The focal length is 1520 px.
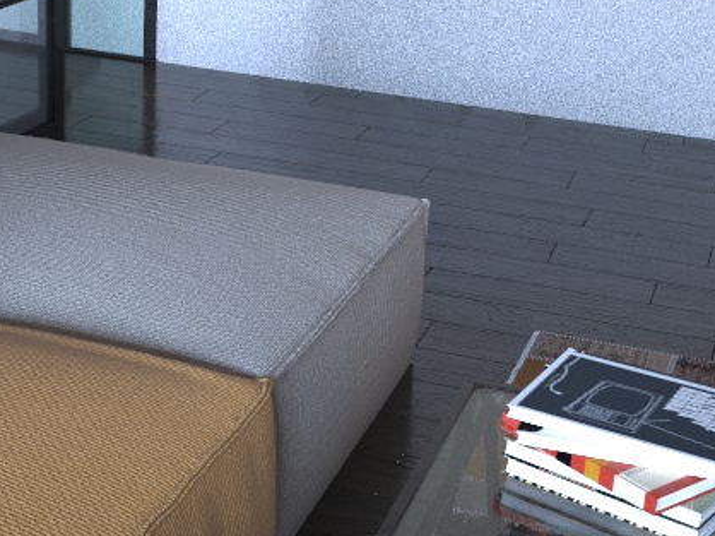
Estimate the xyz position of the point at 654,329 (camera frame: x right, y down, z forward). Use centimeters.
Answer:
(64, 13, 326)

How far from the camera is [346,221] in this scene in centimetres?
270

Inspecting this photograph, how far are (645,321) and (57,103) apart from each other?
1800mm

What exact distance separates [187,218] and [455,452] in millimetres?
893

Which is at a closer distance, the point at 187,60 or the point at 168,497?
the point at 168,497

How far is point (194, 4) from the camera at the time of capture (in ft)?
16.6

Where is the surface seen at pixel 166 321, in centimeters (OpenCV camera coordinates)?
(-28, 8, 225)

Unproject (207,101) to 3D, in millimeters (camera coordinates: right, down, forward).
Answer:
(-467, -519, 4738)

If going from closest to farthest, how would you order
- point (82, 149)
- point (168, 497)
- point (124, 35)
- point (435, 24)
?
point (168, 497) < point (82, 149) < point (435, 24) < point (124, 35)

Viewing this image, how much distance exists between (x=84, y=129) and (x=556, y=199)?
138 cm

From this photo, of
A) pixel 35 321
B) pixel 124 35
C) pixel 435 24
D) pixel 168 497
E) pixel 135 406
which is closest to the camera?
pixel 168 497

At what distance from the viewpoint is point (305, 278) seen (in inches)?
96.2

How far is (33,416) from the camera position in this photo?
1855 mm

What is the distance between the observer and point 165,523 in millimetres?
1759

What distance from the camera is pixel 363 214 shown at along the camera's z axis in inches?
108

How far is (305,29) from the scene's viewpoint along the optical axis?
4979 mm

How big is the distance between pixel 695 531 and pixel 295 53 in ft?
11.7

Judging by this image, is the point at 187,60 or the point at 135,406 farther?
the point at 187,60

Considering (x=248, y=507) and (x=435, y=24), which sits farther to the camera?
(x=435, y=24)

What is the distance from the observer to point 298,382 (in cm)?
224

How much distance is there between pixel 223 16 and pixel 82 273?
2.83 m

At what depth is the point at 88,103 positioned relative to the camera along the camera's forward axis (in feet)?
15.2

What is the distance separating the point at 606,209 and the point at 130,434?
7.69 feet
